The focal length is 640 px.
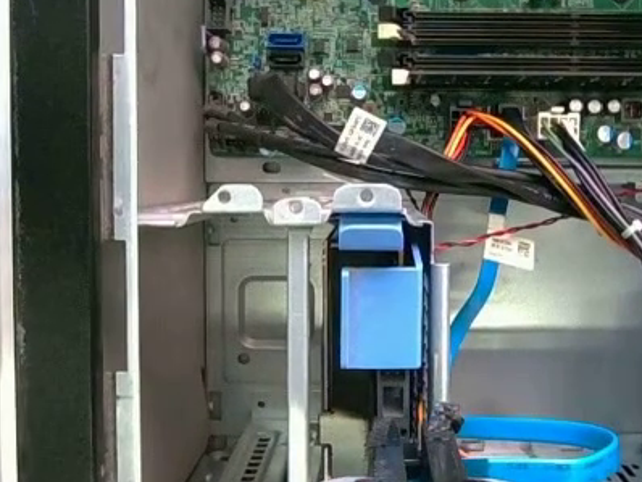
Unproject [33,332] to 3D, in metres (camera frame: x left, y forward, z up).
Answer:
(0.066, 0.154, -0.021)

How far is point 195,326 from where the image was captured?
0.30 m

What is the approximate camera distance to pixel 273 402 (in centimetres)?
32.8

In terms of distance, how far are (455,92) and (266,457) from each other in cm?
18.4

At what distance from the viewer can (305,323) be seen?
168mm

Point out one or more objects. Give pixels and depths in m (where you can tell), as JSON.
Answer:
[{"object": "disk", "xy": [383, 310], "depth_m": 0.161}, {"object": "blue flat cable", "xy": [542, 471]}]

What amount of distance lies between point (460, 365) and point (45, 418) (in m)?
0.22

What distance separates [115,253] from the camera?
0.514 ft

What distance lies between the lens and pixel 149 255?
0.790 feet

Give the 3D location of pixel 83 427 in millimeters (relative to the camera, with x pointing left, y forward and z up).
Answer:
(55, 156, -43)

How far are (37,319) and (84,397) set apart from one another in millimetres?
21

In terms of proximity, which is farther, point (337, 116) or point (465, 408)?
point (465, 408)

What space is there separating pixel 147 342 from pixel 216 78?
12.8 cm

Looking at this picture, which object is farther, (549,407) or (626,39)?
(549,407)

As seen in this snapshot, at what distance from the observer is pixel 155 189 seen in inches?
9.13

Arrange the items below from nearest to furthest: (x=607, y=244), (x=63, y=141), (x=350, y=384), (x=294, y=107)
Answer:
(x=63, y=141) → (x=350, y=384) → (x=294, y=107) → (x=607, y=244)

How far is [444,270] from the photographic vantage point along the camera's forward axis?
174mm

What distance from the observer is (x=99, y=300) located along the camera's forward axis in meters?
0.15
